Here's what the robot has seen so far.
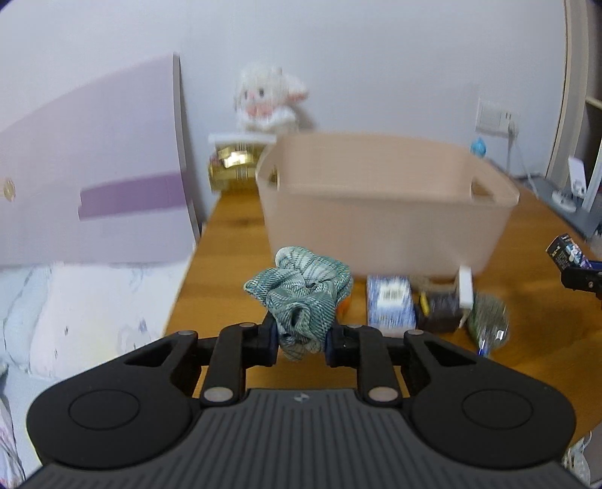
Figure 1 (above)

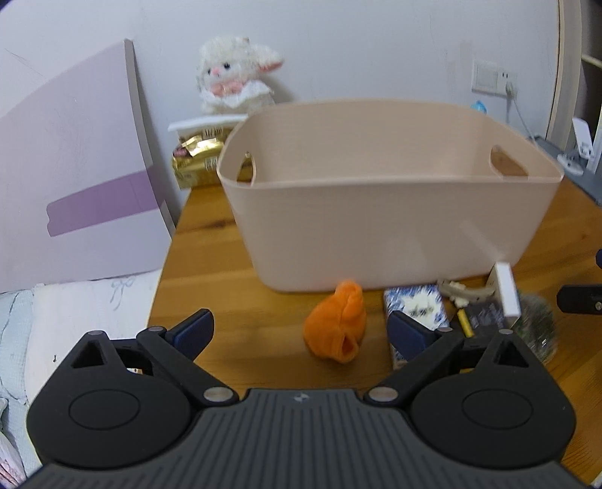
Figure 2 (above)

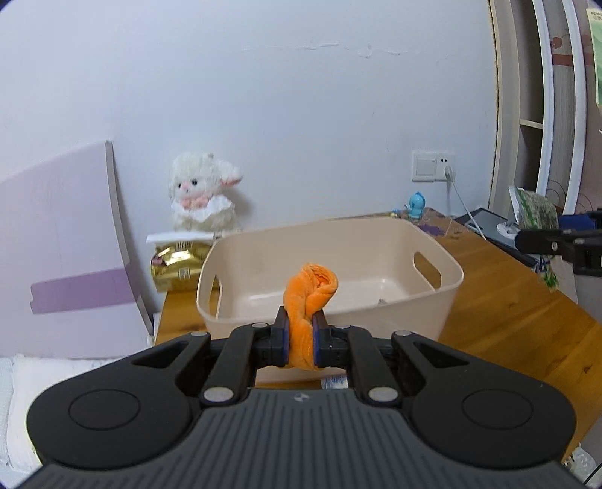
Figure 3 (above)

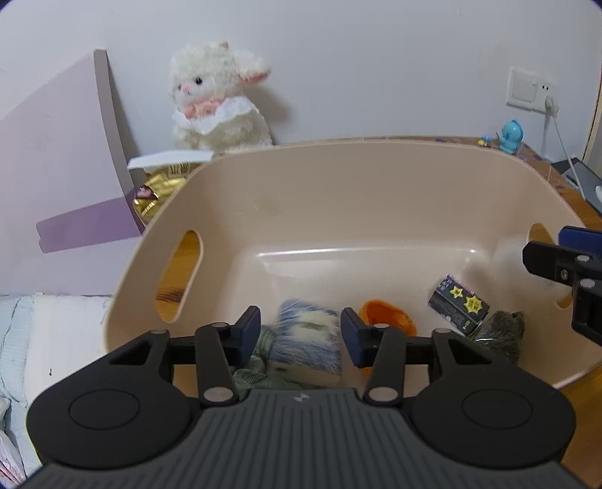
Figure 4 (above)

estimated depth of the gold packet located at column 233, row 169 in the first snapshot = 0.495 m
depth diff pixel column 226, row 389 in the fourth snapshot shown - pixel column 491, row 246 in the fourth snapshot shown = -0.183 m
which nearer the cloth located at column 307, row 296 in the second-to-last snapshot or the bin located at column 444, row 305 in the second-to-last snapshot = The cloth
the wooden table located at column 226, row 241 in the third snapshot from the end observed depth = 0.319 m
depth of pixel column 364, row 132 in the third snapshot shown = 0.685 m
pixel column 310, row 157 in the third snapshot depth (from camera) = 0.680 m
